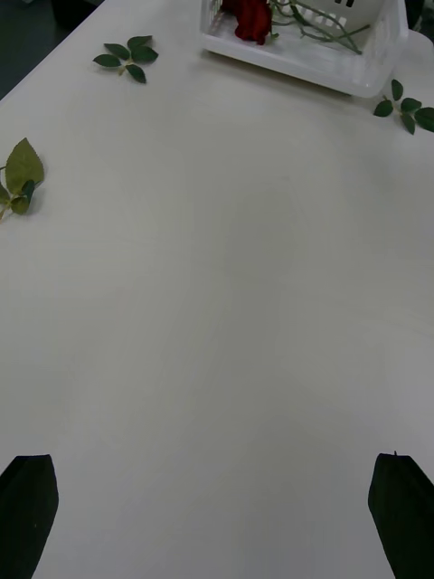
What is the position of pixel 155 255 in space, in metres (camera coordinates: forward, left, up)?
(0.417, 0.069, 0.040)

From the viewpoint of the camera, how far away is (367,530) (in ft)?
1.022

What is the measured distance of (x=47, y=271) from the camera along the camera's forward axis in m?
0.384

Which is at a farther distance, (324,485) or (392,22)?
(392,22)

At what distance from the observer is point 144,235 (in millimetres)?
429

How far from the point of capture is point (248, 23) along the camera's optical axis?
67.6 centimetres

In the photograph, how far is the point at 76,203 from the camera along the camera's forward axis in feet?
1.432

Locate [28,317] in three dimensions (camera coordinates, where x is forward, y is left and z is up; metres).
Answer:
(0.355, 0.188, -0.028)

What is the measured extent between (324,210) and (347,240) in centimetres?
5.7

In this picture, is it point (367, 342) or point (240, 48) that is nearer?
point (367, 342)

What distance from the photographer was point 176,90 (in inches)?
23.17

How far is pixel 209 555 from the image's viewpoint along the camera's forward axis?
0.933ft

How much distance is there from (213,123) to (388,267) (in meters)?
0.342

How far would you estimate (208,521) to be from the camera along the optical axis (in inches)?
11.65

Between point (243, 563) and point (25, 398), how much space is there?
23.4 cm

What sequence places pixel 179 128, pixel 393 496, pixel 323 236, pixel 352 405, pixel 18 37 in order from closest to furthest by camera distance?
pixel 393 496, pixel 352 405, pixel 323 236, pixel 179 128, pixel 18 37

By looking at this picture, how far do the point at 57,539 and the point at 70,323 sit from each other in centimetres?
18.4

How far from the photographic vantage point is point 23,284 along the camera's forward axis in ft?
1.222

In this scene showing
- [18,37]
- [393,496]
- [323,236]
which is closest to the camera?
[393,496]

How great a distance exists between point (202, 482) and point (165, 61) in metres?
0.662

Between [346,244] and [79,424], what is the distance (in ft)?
1.265

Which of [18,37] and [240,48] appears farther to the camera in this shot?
[18,37]

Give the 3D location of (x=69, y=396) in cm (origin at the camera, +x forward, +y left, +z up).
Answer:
(32.6, 13.5, -9.9)
